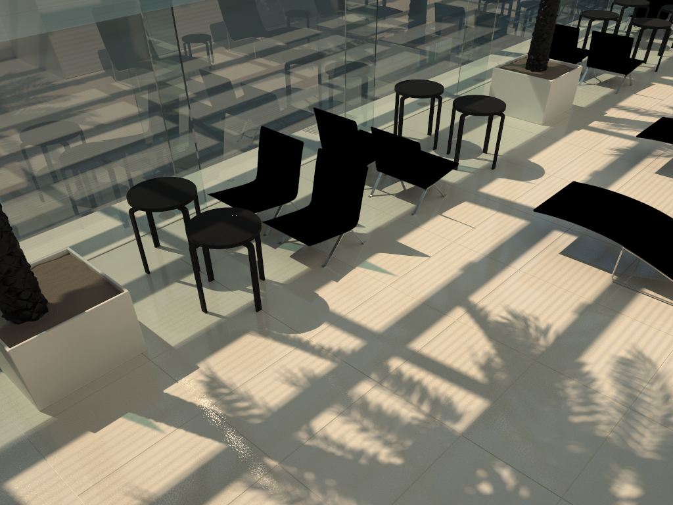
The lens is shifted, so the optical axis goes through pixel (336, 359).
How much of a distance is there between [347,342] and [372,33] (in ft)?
14.2

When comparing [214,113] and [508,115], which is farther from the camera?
[508,115]

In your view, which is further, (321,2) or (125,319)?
(321,2)

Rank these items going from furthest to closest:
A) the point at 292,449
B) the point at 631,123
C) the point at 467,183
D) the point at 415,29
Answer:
the point at 631,123 → the point at 415,29 → the point at 467,183 → the point at 292,449

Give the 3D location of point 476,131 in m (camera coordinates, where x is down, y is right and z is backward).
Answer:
(-3.47, 2.13, -8.74)

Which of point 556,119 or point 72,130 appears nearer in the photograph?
point 72,130

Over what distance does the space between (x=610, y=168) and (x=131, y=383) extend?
6.79m

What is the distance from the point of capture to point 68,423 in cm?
447

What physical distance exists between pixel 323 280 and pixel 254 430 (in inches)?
80.9

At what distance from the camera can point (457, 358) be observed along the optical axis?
4984mm

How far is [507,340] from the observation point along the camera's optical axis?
516 cm

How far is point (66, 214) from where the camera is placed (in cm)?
575

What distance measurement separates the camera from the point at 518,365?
4918mm

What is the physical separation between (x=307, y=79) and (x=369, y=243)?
2518mm

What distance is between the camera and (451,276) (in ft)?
19.4

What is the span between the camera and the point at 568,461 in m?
4.16

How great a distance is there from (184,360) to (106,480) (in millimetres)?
1286

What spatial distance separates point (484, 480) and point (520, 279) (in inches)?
102

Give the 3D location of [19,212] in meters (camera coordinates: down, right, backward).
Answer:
(-1.39, -2.99, -5.41)

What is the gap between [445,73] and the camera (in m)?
9.34

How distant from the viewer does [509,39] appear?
10.3 meters

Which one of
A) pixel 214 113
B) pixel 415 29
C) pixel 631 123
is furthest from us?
pixel 631 123

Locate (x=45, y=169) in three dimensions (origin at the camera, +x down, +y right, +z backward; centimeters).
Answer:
(-178, -274, -541)
